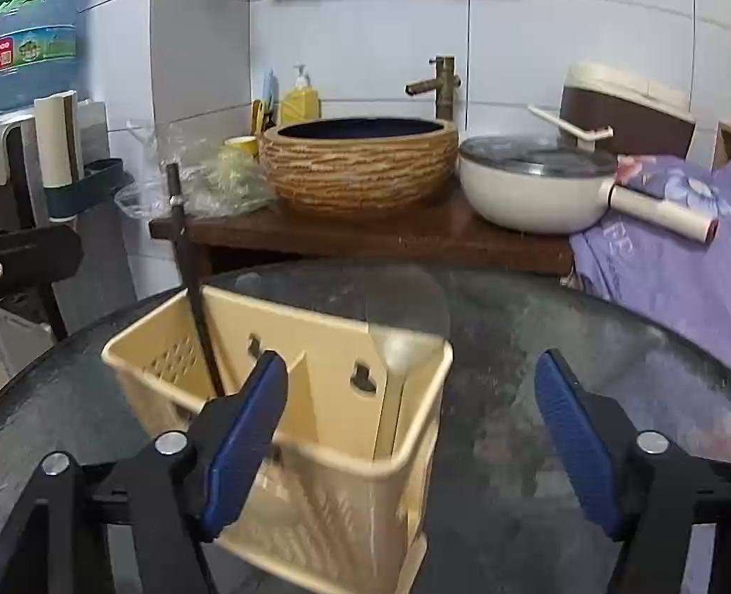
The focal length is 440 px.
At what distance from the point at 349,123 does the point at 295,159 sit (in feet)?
1.054

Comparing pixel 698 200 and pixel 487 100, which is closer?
pixel 698 200

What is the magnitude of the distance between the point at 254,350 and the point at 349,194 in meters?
0.528

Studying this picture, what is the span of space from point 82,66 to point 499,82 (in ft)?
3.297

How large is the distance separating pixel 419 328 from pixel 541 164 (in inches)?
13.22

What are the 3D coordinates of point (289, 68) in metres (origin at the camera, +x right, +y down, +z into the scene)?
(-0.215, -0.598, 1.028)

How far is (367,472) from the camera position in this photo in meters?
0.122

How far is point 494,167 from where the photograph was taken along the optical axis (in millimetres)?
619

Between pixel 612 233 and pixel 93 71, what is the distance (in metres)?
1.102

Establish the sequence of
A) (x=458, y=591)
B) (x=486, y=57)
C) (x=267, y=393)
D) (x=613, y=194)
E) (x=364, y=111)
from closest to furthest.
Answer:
1. (x=267, y=393)
2. (x=458, y=591)
3. (x=613, y=194)
4. (x=486, y=57)
5. (x=364, y=111)

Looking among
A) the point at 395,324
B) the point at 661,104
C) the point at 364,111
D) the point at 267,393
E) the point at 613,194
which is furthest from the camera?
the point at 364,111

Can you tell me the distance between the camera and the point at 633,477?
7.0cm

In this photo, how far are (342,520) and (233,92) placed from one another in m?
1.105

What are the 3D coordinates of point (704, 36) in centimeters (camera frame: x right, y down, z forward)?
(84.1, -62.8, 68.5)

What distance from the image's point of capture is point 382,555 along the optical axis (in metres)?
0.162

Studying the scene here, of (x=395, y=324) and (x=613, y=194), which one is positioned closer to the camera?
(x=395, y=324)

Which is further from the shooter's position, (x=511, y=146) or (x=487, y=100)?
(x=487, y=100)

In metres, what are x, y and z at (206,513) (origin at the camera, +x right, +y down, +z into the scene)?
(-0.030, 0.041, 0.070)

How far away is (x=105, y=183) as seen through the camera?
2.434 ft

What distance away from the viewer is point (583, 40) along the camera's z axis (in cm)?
80.5

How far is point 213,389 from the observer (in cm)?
23.7

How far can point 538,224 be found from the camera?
0.634 meters

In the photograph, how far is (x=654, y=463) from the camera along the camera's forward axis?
0.067 m
